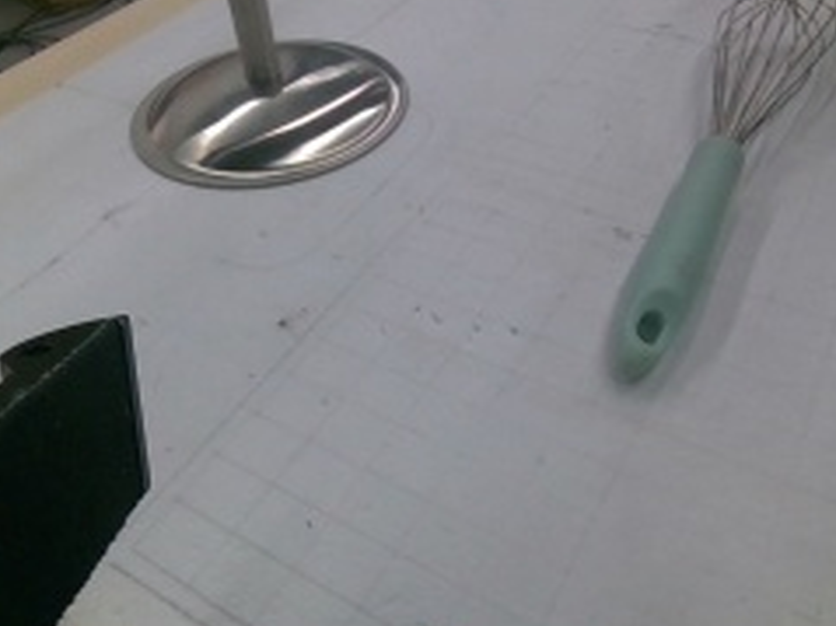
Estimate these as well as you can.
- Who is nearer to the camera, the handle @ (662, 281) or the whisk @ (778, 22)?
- The handle.
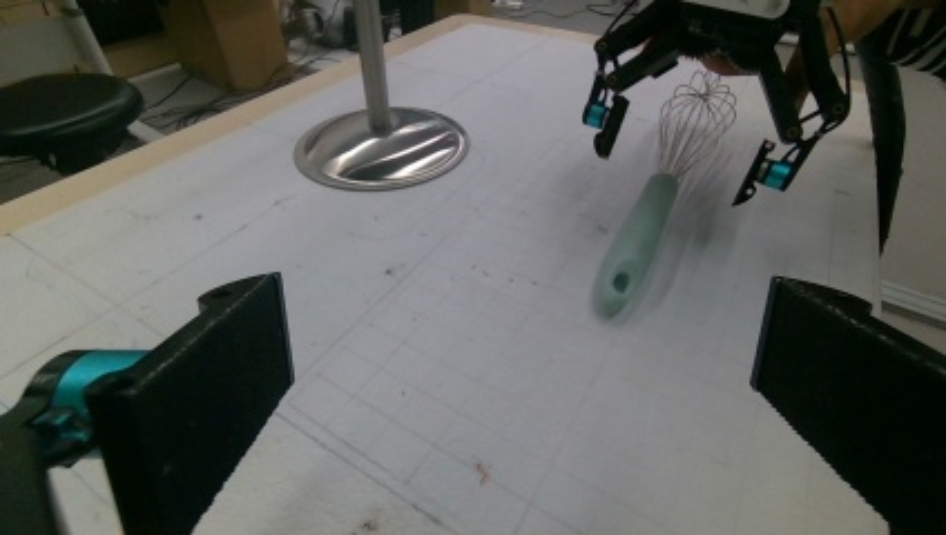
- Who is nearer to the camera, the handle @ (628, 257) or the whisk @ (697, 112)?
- The handle.
